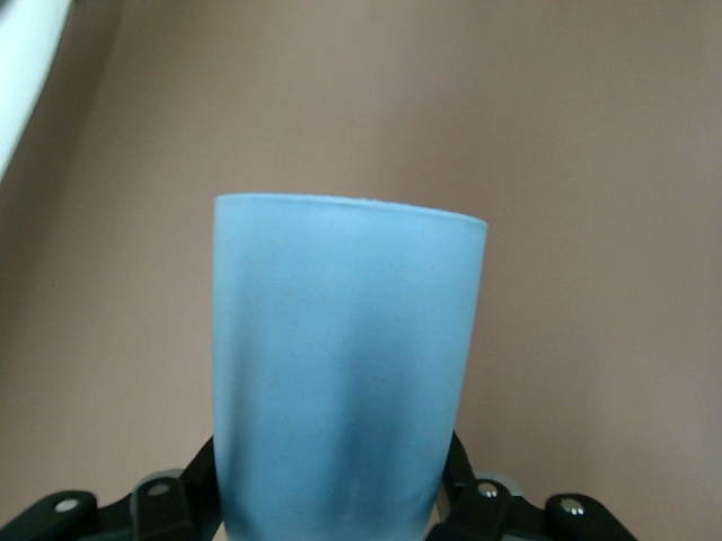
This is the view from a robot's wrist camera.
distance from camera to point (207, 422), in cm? Approximately 40.6 centimeters
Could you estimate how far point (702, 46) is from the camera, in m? Approximately 0.560 meters
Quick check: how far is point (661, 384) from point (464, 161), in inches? Approximately 12.7 inches
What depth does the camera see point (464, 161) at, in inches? Approximately 19.3 inches
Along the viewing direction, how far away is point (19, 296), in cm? Approximately 40.8 centimeters
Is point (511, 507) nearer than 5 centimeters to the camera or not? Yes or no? No
